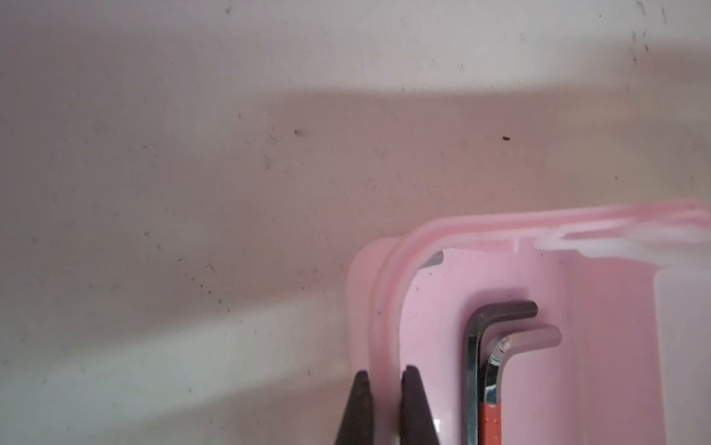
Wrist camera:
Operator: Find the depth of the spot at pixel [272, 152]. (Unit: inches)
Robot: 6 in
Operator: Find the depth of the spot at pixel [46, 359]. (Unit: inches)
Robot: 5 in
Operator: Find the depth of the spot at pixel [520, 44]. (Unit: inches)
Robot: 7 in
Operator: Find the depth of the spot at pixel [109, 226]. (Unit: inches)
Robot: 5 in
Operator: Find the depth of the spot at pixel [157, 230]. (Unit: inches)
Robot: 5 in
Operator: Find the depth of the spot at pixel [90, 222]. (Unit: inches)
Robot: 5 in
